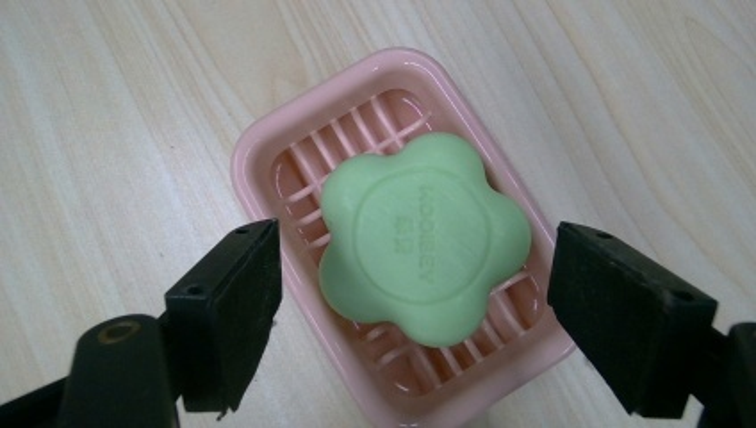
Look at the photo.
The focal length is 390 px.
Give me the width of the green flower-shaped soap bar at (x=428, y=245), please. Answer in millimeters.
About 57 mm

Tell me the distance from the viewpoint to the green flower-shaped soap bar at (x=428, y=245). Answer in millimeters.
About 109 mm

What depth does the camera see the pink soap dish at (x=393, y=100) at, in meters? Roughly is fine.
About 0.15 m

